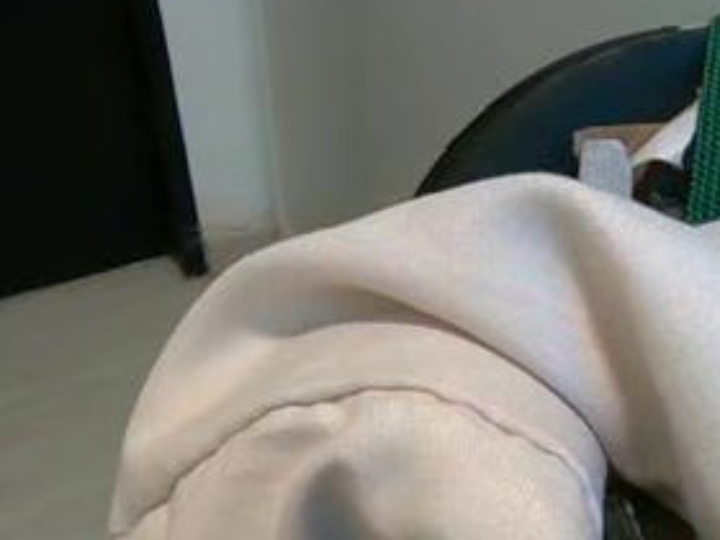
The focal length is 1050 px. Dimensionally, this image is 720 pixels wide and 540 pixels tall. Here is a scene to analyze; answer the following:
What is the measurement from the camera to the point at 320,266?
4.22 inches

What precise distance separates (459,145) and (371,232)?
0.324m

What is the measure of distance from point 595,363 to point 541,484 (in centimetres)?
1.5

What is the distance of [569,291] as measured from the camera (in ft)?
0.302

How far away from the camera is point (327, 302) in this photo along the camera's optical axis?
0.107 metres

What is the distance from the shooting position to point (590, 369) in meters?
0.088

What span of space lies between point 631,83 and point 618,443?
1.094ft

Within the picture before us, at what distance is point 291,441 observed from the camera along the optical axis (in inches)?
3.82

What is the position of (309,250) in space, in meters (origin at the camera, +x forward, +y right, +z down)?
(0.110, -0.005, -0.002)

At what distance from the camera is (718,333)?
79 mm

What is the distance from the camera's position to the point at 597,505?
80 millimetres

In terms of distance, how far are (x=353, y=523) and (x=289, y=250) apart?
3.5 centimetres

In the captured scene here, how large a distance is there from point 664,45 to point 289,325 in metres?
0.328

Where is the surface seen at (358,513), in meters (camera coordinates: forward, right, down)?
(0.086, 0.000, 0.020)

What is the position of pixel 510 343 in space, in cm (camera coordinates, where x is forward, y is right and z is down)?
(9.1, 1.3, 0.7)

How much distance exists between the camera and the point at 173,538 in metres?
0.109

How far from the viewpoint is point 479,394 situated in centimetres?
8.7
